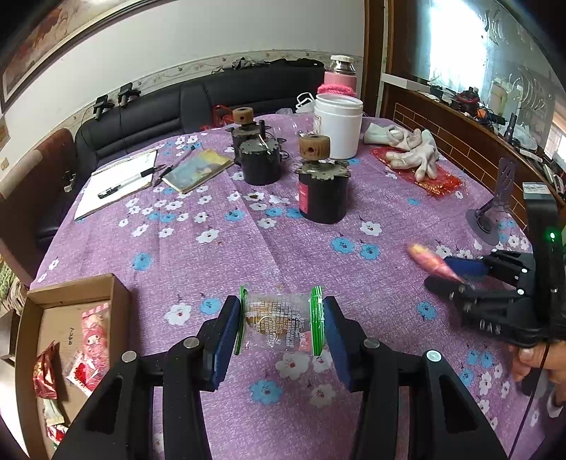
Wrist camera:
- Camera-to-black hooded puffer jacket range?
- black hooded puffer jacket not visible
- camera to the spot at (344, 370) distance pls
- 72 mm
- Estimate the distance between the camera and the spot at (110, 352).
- 120 mm
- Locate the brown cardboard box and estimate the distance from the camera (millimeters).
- (122, 301), 168 mm
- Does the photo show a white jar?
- yes
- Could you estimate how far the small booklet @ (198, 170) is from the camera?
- 336 mm
